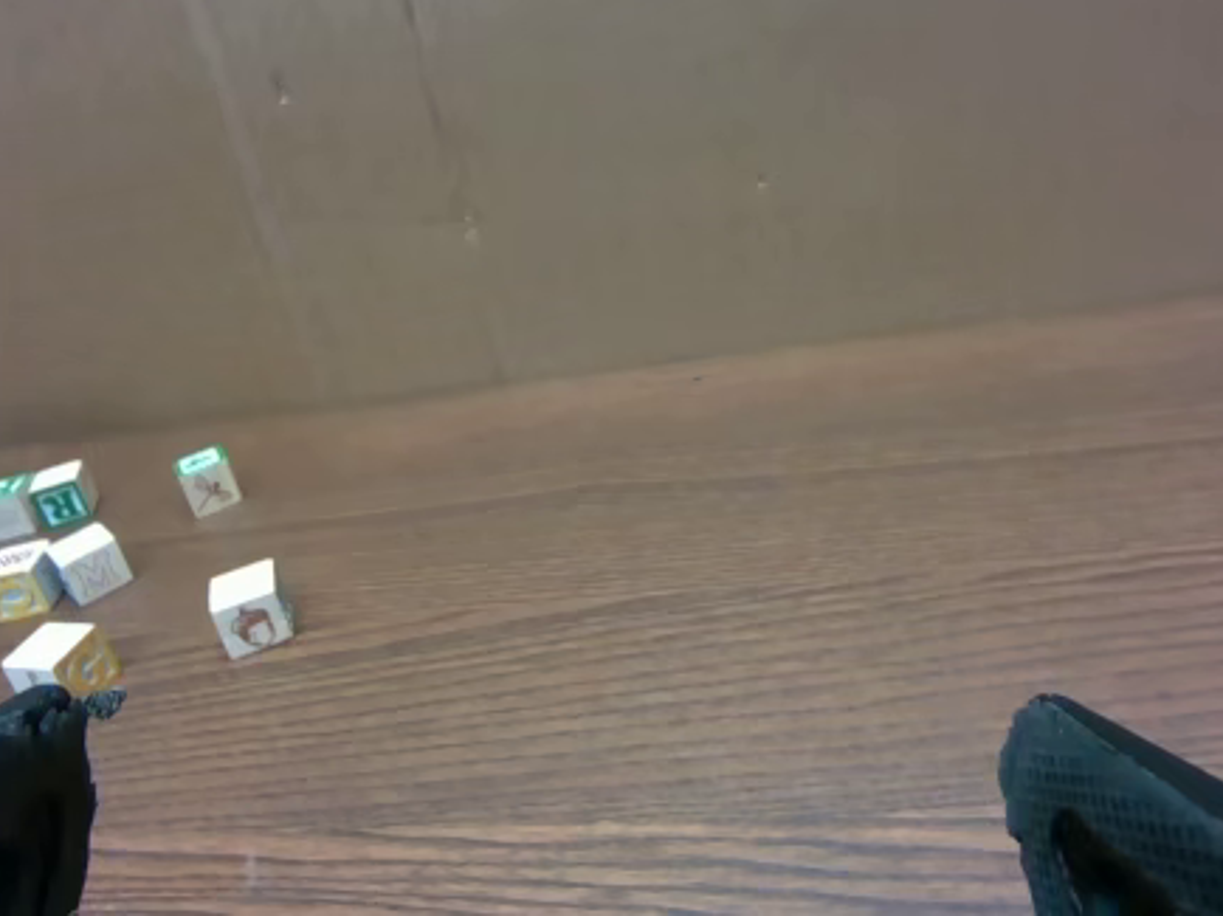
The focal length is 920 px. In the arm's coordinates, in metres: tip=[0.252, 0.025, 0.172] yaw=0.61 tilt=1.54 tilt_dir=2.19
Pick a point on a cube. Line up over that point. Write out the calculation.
Cube: at (255, 618)
Where the gripper would land: below the image
Error right in the image ≈ -0.185 m
Error up in the image ≈ 0.263 m
Image right, in the arm's axes = (cos(yaw), sin(yaw)) = (cos(0.61), sin(0.61)) = (0.820, 0.573)
Image up, in the arm's axes = (-sin(yaw), cos(yaw)) = (-0.573, 0.820)
Move = error right × image right + error up × image up = -0.185 × (0.820, 0.573) + 0.263 × (-0.573, 0.820) = (-0.302, 0.110) m
New position = tip + move = (0.252, 0.025) + (-0.302, 0.110) = (-0.050, 0.135) m
Length of the move = √((-0.302)² + 0.110²) = 0.321 m
Lined up already (within 0.02 m)? 0.321 ≥ 0.02, so no
